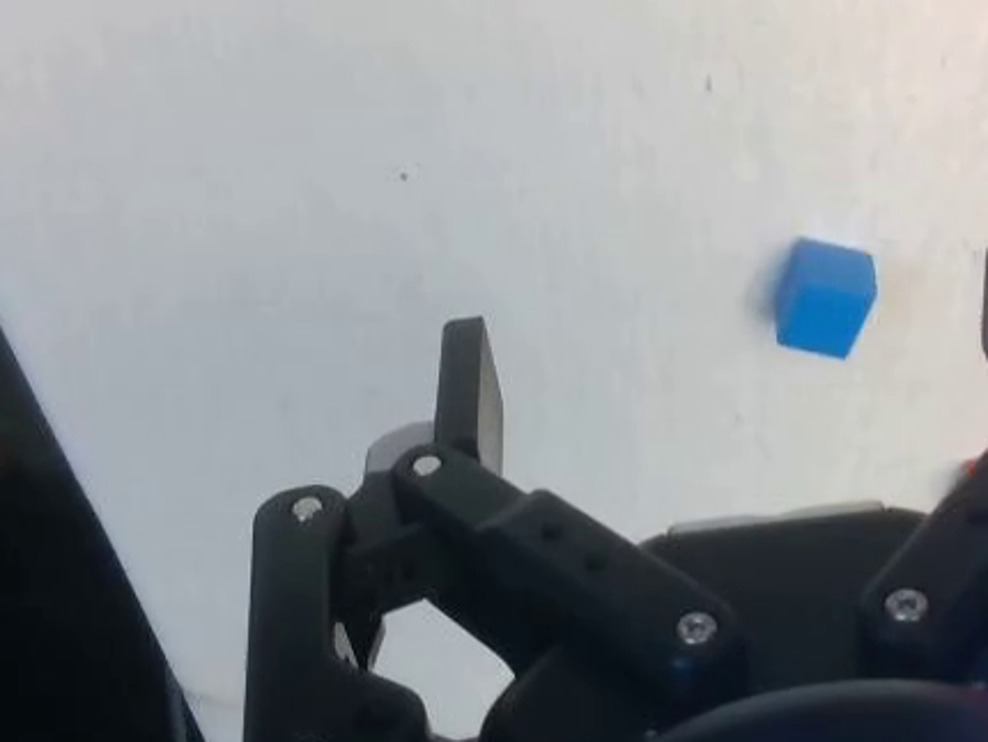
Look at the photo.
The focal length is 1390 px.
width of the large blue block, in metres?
about 0.035 m
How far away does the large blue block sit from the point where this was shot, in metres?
about 0.502 m
